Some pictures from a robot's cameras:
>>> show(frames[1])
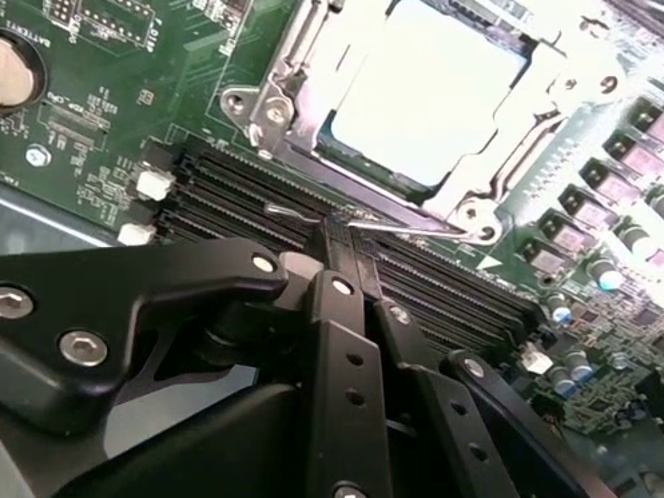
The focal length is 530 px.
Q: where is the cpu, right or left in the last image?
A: right
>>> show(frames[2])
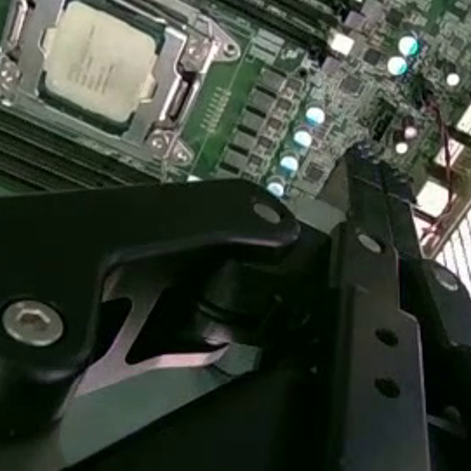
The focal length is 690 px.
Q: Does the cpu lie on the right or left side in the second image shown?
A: left
